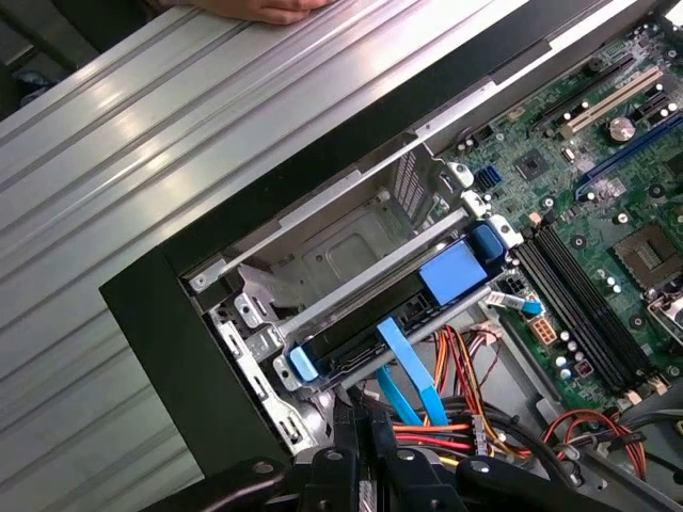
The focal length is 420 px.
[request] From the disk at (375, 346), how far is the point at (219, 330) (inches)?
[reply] 2.9 in
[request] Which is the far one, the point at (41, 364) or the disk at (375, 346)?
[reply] The point at (41, 364)
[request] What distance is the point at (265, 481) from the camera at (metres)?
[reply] 0.097 m
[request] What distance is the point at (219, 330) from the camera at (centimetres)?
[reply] 19.5 cm
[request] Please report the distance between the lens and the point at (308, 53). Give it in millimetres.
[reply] 391 mm
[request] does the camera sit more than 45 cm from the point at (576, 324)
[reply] No
